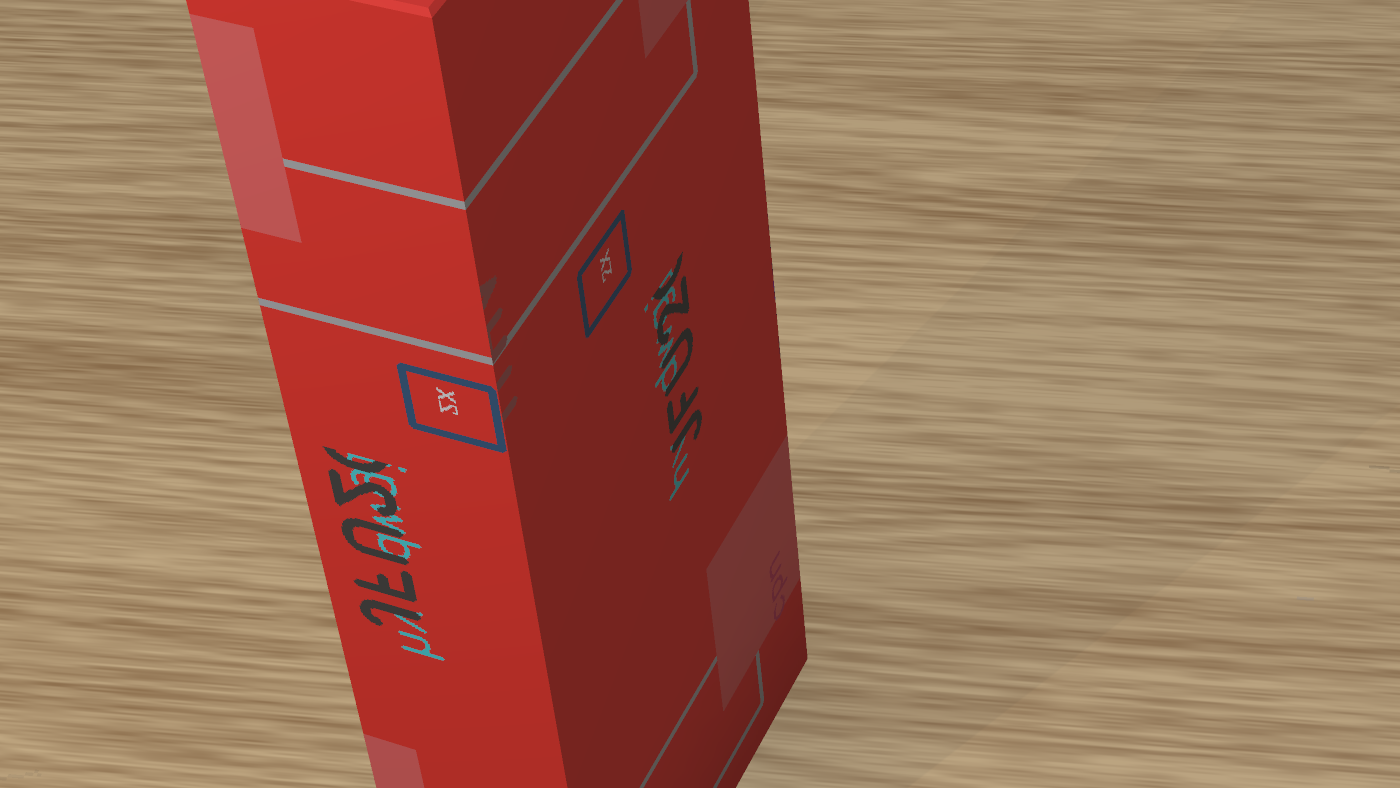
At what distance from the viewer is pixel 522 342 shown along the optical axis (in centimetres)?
42.3

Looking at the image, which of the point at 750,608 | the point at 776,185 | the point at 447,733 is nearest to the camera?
the point at 447,733

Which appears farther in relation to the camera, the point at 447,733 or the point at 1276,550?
the point at 1276,550

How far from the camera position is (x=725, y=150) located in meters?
0.474

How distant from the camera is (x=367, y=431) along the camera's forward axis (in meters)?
0.437

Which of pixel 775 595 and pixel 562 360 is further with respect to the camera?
pixel 775 595

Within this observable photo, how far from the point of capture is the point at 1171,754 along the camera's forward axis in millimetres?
548

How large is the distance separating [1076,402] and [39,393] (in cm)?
20.9

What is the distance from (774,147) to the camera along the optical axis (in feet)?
2.224

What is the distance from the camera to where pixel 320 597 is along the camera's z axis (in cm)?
59.2

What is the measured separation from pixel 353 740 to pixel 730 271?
0.131 m

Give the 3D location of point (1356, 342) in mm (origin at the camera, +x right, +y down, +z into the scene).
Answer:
(129, -10, 619)

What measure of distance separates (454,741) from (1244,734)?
0.491 feet

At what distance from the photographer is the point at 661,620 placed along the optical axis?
496mm

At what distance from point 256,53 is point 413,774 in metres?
0.142

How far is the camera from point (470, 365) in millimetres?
418

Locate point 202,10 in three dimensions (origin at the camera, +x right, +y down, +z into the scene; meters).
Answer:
(-0.062, -0.048, 0.393)

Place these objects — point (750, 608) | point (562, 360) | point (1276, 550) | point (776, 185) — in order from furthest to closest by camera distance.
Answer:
point (776, 185)
point (1276, 550)
point (750, 608)
point (562, 360)

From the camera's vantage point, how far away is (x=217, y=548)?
604 mm

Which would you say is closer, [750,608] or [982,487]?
[750,608]

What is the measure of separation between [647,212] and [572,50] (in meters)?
0.042

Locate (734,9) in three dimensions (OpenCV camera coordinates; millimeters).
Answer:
(5, -57, 464)

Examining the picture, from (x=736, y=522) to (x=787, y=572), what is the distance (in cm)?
3.3
